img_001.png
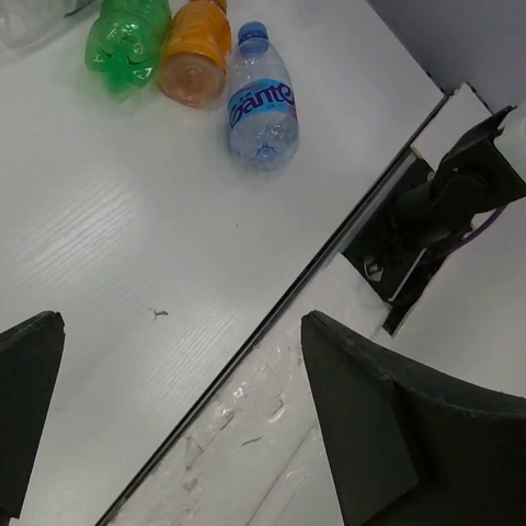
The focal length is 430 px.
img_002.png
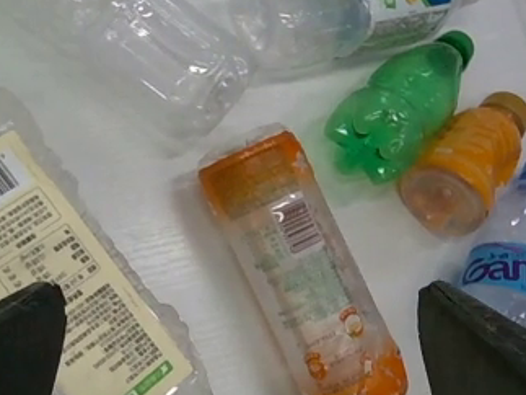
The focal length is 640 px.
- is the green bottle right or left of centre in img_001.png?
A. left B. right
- A
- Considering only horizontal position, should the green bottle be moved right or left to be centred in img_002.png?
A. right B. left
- B
